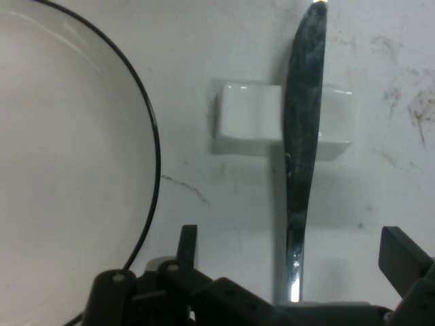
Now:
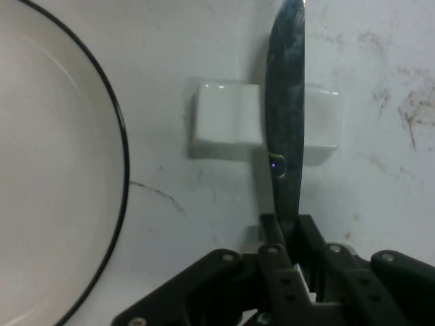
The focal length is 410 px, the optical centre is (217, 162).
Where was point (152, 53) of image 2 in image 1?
[178, 56]
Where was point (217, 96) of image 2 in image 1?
[240, 96]
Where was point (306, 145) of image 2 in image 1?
[320, 141]
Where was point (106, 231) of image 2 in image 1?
[137, 220]
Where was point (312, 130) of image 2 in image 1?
[328, 127]
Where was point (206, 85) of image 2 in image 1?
[229, 86]
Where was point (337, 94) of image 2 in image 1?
[351, 93]
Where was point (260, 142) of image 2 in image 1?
[279, 138]
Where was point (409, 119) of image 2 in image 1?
[418, 117]
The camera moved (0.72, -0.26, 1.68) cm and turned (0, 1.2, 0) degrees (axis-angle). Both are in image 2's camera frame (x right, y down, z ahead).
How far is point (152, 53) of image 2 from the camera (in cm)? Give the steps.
Match in image 1: (178, 56)
Lens distortion: small
Corrected for the turn = (178, 56) rotated by (0, -1.2, 0) degrees = (169, 56)
Parallax in x = 169 - 152 = 17 px
Pixels from centre = 169 - 217 = -48 px
Depth = (focal length · move right - pixels from centre · move ahead) / parallax = (410 · 0.72 - (-48) · 1.68) / 17 = (295.2 - (-80.64)) / 17 = 375.84 / 17 = 22.1 cm
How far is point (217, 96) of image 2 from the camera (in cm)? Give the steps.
Match in image 1: (240, 96)
Lens distortion: small
Corrected for the turn = (240, 96) rotated by (0, -1.2, 0) degrees = (231, 96)
Parallax in x = 231 - 217 = 14 px
Pixels from centre = 231 - 217 = 14 px
Depth = (focal length · move right - pixels from centre · move ahead) / parallax = (410 · 0.72 - 14 · 1.68) / 14 = (295.2 - 23.52) / 14 = 271.68 / 14 = 19.4 cm
